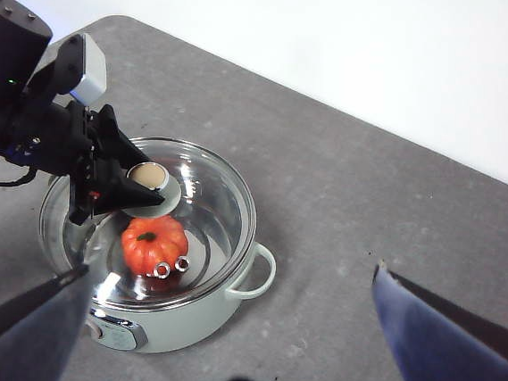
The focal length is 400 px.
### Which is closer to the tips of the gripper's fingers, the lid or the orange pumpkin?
orange pumpkin

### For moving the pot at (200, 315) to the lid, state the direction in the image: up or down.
up

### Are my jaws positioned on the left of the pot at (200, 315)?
No

